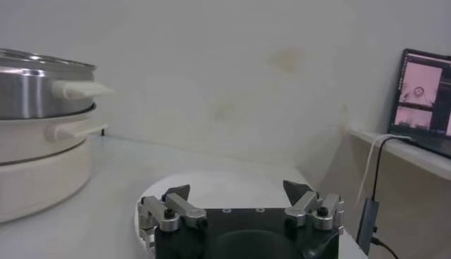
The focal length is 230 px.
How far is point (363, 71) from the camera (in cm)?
69.7
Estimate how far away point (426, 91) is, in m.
0.70
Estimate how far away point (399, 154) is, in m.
0.51
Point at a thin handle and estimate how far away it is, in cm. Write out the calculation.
Position in the image: (69, 90)
Opposite edges: (51, 89), (113, 91)
Size in pixels = sqrt((113 - 51)^2 + (91 - 89)^2) = 62 px
Actual size: about 9.0 cm
Distance = focal length * actual size / size in pixels = 230 * 9.0 / 62 = 33.4 cm
